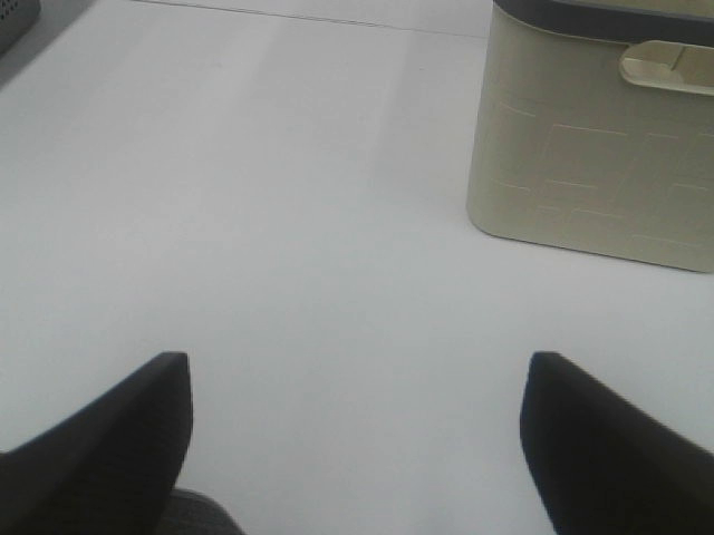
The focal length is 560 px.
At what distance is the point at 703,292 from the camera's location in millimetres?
450

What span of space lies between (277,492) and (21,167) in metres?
0.382

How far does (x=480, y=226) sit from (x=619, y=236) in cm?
10.8

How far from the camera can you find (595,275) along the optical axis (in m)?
0.457

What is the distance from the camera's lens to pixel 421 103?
60.0 centimetres

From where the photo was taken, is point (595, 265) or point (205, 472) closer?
point (205, 472)

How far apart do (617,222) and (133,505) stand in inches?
16.48

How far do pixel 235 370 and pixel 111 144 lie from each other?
0.925ft

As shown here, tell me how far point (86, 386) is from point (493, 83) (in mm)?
339

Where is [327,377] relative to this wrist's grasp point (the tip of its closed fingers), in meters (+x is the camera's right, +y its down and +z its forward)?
(-0.021, 0.059, 0.271)

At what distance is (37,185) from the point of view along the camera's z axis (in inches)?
19.74

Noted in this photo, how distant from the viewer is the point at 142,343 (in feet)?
1.323

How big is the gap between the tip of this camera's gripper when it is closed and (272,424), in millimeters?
268

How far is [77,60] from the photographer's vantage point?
0.627 m

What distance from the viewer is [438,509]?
0.339 m

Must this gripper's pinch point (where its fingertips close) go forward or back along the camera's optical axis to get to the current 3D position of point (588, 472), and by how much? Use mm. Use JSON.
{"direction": "back", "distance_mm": 27}

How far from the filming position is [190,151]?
53.9cm

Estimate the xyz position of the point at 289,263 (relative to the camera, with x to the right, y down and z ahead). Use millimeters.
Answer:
(-55, 12, 454)

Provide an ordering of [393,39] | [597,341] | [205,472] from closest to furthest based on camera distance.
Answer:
[205,472]
[597,341]
[393,39]

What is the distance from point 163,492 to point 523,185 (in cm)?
36.5

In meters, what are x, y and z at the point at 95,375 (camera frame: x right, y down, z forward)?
(-0.180, 0.087, 0.387)

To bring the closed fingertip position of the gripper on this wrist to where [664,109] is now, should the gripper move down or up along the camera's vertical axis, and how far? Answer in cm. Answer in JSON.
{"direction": "up", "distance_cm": 11.5}

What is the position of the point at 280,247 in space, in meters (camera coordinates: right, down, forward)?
(-0.064, 0.000, 0.465)

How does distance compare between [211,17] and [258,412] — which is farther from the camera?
[211,17]

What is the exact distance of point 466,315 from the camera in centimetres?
42.8

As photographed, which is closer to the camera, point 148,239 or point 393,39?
point 148,239

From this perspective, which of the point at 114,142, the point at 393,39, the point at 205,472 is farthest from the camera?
the point at 393,39
